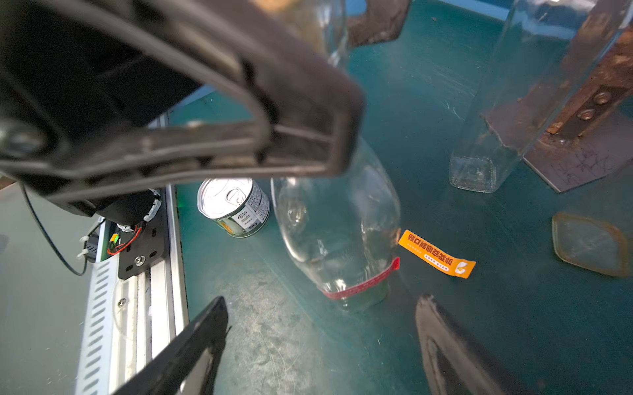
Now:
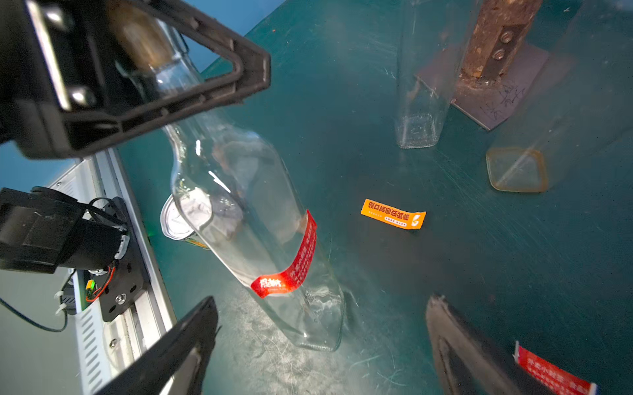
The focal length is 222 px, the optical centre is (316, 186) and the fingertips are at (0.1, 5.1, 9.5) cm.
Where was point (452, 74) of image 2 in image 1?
[534, 125]
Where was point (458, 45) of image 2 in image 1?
[551, 97]
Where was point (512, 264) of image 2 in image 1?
[572, 351]
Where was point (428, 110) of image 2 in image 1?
[490, 155]
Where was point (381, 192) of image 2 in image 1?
[424, 227]
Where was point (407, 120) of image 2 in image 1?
[467, 160]
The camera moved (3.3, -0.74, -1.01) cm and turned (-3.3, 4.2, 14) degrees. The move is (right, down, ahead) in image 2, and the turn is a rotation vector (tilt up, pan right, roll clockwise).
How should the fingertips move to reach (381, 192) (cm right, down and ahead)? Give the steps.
Match in image 1: (424, 227)
Lens distortion: small
Corrected for the turn = (424, 227) rotated by (3.3, -4.2, -14) degrees = (409, 189)
Parallax in x = 409 - 381 = 28 px
Pixels from centre = 409 - 316 = 93 px
Depth = (focal length * move right - pixels from centre * move ahead) / parallax = (222 * 3.3 - 93 * (-1.01)) / 28 = (732.6 - (-93.93)) / 28 = 826.53 / 28 = 29.5 cm
Right of the camera = (x - centre x) * depth / focal length = (381 - 316) * 29.5 / 222 = 8.6 cm
Down from the camera = (y - centre y) * depth / focal length = (192 - 186) * 29.5 / 222 = 0.8 cm
Offset = (right, down, depth) - fingertips = (8.6, 0.8, 29.5) - (0.1, 5.1, 9.5) = (8.5, -4.3, 20.0) cm
Between the fingers? no
